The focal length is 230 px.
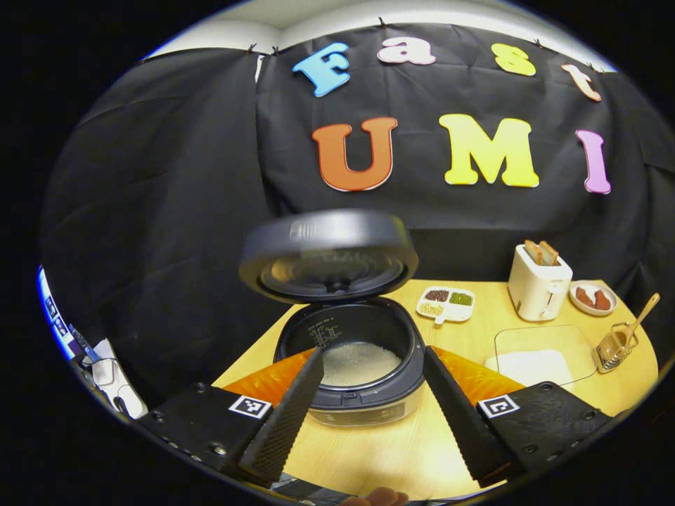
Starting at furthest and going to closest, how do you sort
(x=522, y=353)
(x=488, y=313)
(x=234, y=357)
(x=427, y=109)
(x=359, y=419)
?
1. (x=234, y=357)
2. (x=427, y=109)
3. (x=488, y=313)
4. (x=522, y=353)
5. (x=359, y=419)

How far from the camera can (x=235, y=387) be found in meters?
0.090

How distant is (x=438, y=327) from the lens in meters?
0.474

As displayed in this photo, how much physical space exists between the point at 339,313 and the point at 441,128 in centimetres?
70.0

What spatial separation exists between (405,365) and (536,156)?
80.8 cm

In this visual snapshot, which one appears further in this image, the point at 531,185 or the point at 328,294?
the point at 531,185

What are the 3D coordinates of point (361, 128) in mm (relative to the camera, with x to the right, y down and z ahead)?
(60, -493, 672)

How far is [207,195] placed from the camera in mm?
695

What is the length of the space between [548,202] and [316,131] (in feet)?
2.905

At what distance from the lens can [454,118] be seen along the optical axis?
1.772 feet

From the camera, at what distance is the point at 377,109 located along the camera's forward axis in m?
0.627

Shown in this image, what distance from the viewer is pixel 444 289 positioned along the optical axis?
2.039ft

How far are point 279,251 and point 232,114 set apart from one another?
0.881 meters

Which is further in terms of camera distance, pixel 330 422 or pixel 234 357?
pixel 234 357

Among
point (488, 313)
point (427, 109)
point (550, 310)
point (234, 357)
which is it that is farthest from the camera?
point (234, 357)

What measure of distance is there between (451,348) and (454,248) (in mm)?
423

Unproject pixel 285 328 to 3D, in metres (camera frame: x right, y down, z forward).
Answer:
(-0.089, 0.136, 0.339)

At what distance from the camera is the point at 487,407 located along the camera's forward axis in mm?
53

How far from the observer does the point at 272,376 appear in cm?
10.9

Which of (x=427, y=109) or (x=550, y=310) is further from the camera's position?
(x=427, y=109)

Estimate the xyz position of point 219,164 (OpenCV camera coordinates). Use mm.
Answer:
(-463, -366, 697)

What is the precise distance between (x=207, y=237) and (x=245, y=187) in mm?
262

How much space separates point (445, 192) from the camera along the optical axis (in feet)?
2.121
